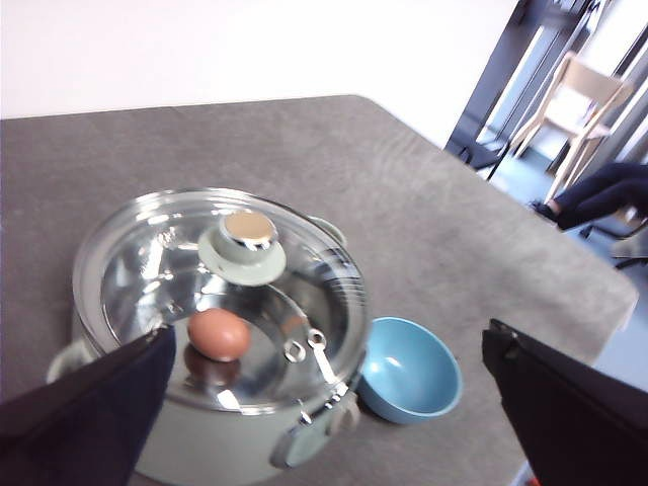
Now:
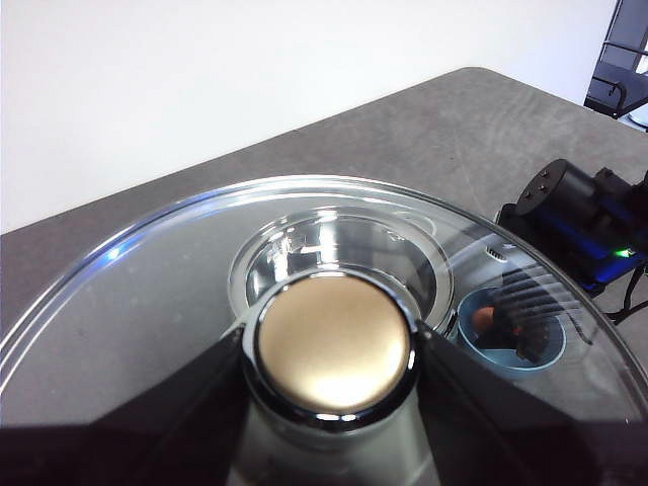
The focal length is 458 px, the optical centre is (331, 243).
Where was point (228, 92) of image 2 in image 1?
[98, 39]
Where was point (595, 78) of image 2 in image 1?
[452, 139]
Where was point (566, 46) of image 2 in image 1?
[437, 102]
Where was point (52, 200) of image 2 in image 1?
out of view
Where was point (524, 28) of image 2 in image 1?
[410, 75]
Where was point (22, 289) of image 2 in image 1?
out of view
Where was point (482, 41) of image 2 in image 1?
[374, 74]
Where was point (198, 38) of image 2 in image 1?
out of view
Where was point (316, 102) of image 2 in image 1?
[202, 84]
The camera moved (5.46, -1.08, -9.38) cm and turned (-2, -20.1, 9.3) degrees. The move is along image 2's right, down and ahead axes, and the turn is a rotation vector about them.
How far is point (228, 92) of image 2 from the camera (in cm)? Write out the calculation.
In image 1: (98, 39)
Lens distortion: small
Corrected for the turn = (98, 39) rotated by (2, 20.1, -9.3) degrees = (246, 68)
Shift in y = 68 - 92 = -24 px
Pixels from centre = 68 - 243 = -175 px
Depth = (focal length * move down - pixels from centre * move ahead) / shift = (458 * (-1.08) - (-175) * (-9.38)) / (-24) = (-494.64 - 1641.5) / (-24) = -2136.14 / (-24) = 89.0 cm
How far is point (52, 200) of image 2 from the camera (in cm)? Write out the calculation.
In image 1: out of view, so can't triangulate
Depth: about 80.0 cm
